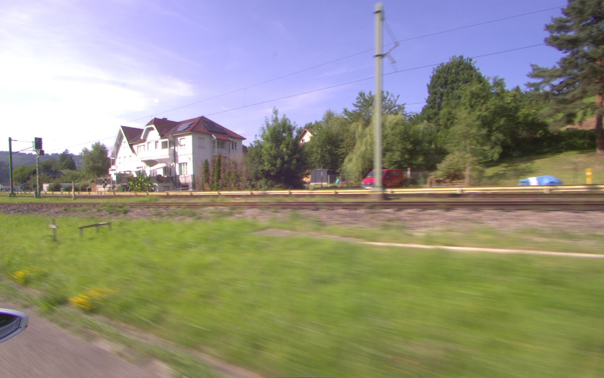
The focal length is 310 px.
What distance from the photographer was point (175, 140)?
158ft

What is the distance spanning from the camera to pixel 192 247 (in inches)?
240

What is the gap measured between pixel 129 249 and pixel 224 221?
308cm

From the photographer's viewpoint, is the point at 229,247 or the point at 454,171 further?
the point at 454,171

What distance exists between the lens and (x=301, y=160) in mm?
30361

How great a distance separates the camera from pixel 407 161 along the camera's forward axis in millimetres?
31039

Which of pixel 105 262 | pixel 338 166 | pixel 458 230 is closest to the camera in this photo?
pixel 105 262

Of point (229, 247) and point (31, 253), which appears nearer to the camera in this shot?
point (229, 247)

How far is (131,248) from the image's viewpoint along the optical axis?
677cm

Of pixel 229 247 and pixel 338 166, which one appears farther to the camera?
pixel 338 166

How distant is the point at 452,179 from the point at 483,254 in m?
20.6

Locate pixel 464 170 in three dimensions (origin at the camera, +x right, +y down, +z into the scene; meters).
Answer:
(11.96, -1.33, 22.82)

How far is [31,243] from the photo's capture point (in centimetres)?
803

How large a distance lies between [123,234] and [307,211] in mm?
5294

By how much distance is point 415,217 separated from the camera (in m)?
7.84

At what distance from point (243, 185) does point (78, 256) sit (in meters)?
25.7

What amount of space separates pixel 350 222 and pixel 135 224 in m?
7.23

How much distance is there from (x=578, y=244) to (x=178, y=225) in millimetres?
9454

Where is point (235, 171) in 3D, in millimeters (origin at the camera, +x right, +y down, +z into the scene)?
(-6988, -1802, 32362)

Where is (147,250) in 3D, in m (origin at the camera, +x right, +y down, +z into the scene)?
(-3.13, 1.20, 6.24)

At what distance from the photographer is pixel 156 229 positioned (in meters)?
7.91

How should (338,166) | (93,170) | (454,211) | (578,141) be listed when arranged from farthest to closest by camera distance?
(93,170), (338,166), (578,141), (454,211)

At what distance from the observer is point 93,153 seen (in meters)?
71.7
